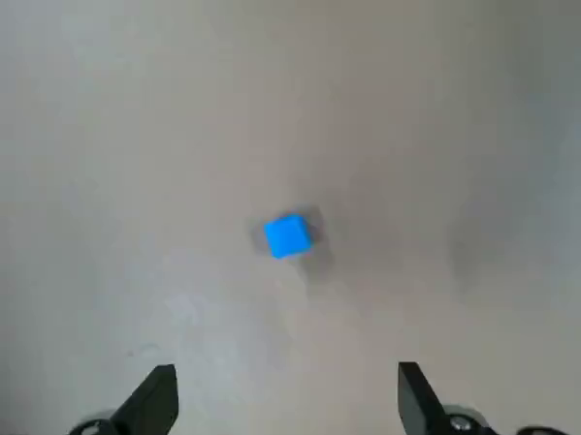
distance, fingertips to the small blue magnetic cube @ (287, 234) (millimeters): 73
